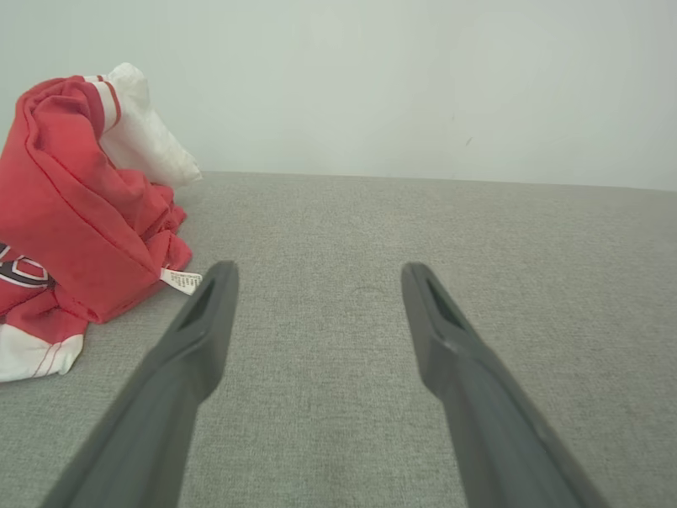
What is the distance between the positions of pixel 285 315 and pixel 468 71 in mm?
532

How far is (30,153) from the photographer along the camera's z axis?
0.594 feet

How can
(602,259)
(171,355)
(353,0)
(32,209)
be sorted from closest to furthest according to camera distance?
1. (171,355)
2. (32,209)
3. (602,259)
4. (353,0)

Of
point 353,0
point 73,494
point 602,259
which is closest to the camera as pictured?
point 73,494

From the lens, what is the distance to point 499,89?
25.20 inches

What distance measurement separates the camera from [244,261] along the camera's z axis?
1.006ft

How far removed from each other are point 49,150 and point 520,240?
0.347 metres

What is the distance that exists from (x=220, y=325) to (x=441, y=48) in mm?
634

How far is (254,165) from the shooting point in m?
0.677

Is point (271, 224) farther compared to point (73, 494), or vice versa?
point (271, 224)

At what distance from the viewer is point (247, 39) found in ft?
1.910

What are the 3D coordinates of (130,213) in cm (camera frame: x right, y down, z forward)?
(-12.7, -2.5, 24.0)

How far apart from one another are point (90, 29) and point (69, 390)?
0.576 m

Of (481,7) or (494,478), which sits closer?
(494,478)

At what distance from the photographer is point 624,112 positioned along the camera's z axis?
26.30 inches

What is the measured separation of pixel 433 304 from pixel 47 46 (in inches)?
28.80

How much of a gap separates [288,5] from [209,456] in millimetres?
585

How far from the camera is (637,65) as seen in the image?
24.95 inches

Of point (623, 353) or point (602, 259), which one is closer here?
point (623, 353)

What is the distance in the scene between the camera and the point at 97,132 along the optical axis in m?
0.248

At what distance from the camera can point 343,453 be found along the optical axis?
0.641 ft

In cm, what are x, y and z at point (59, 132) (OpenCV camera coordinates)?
(-14.3, -6.3, 19.6)

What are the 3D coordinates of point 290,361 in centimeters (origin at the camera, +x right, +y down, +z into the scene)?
(-2.8, 6.3, 23.4)
